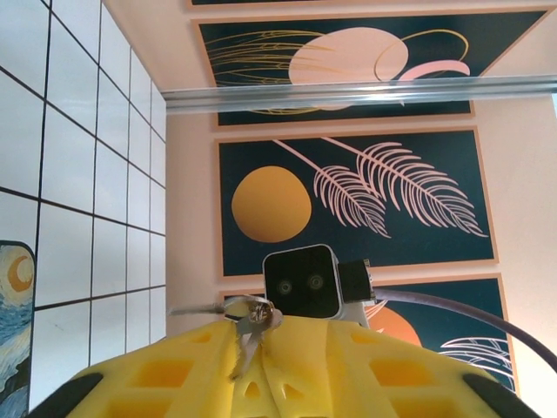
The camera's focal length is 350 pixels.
Prompt: Measure the surface at (510, 376) to the surface at (251, 271), straight line.
1) 60 cm
2) 96 cm
Response: 1) 60 cm

Prompt: For the surface at (510, 376) and the surface at (65, 130), how much farther from the camera is the first?
1) 66 cm
2) 36 cm
Response: 2) 36 cm

Prompt: Tell me the distance from the viewpoint to the surface at (343, 401).
1) 7 cm
2) 12 cm
3) 4 cm
4) 3 cm
Response: 1) 7 cm

Prompt: Could you tell me how far apart the surface at (209, 237) and the surface at (343, 401) really are?
1) 71 cm
2) 33 cm
3) 16 cm
Response: 1) 71 cm

Prompt: Please estimate how far the surface at (65, 130) lies from the surface at (140, 129).
1) 8 cm
2) 23 cm
3) 16 cm
4) 11 cm
Response: 2) 23 cm

Prompt: How much more depth does the surface at (209, 237) have than the surface at (38, 283)?
1) 45 cm
2) 198 cm
3) 415 cm
4) 95 cm
Response: 1) 45 cm

